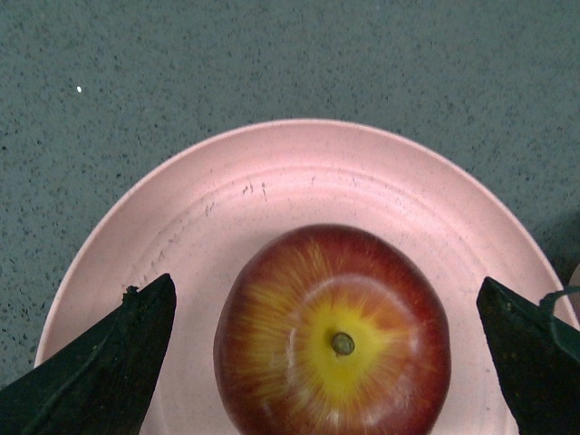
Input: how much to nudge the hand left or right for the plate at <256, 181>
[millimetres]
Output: 27 to the left
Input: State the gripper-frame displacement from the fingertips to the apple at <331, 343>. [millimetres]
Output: 1 to the right, 11 down and 10 back
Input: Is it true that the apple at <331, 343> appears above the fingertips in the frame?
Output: no
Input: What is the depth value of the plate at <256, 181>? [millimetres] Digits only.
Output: 185
